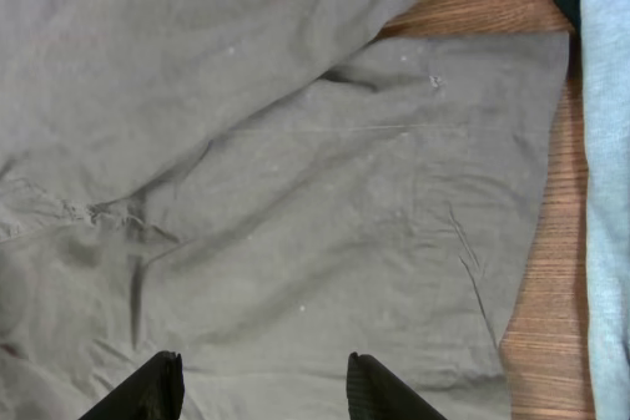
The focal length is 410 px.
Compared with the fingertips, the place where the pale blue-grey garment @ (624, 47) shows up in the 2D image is higher.
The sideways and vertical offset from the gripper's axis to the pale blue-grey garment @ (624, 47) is 0.154 meters right and 0.068 meters up.
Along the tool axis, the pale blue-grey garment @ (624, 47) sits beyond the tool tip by 0.118 meters.
